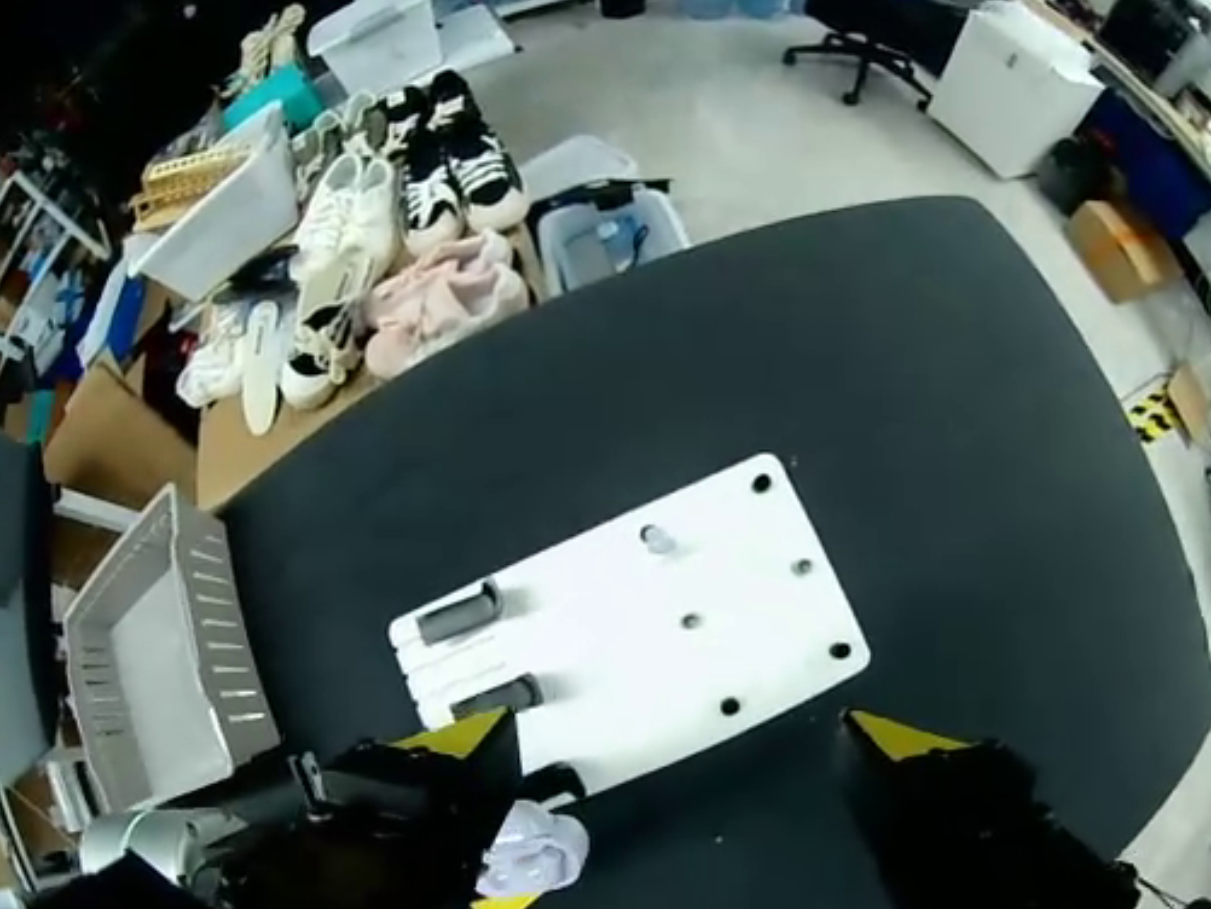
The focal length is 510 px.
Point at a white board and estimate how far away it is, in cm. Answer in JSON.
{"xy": [673, 639], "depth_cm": 31.8}
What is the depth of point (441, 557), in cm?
33.5
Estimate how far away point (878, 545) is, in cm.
33.8
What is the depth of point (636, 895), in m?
0.292
